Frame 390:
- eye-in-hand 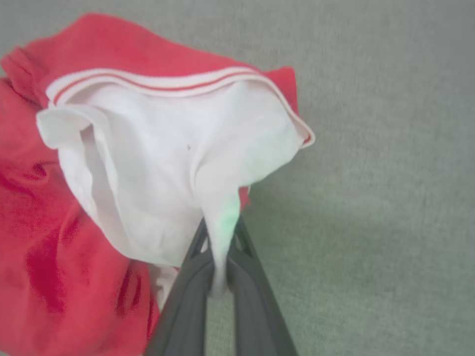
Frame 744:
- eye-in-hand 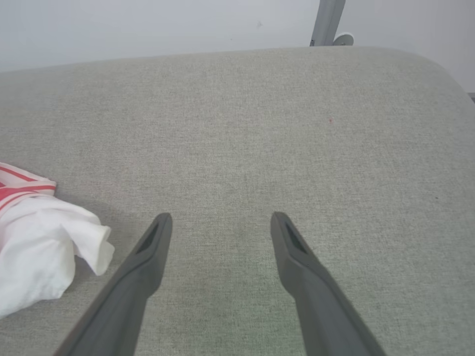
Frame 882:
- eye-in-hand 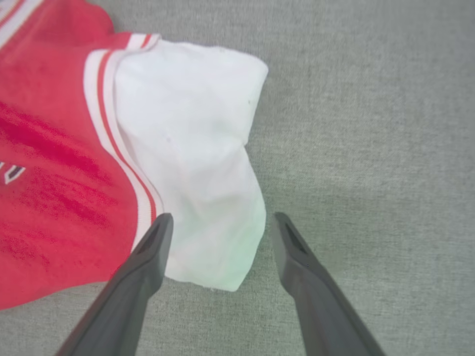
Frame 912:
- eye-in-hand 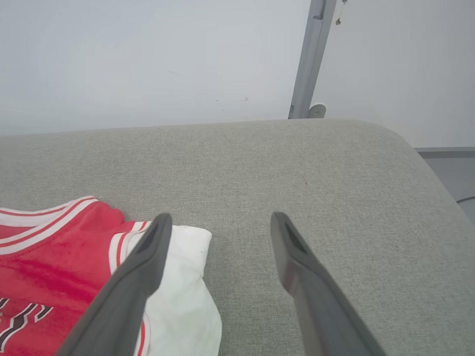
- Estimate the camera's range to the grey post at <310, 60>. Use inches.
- 22 inches.
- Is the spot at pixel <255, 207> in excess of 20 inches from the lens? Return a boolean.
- False
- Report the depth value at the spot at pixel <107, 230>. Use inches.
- 9 inches.
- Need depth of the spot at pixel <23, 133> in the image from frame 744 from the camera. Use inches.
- 9 inches.
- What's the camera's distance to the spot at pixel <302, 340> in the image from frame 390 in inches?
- 6 inches.
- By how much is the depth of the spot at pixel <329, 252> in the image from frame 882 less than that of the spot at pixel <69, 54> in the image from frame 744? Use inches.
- 12 inches.
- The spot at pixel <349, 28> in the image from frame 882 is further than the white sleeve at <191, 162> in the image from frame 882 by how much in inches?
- 2 inches.
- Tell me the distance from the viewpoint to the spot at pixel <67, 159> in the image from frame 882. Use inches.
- 5 inches.
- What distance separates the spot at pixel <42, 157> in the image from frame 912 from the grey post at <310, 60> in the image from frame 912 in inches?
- 22 inches.
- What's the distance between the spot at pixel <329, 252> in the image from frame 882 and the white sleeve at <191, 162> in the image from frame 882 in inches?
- 4 inches.
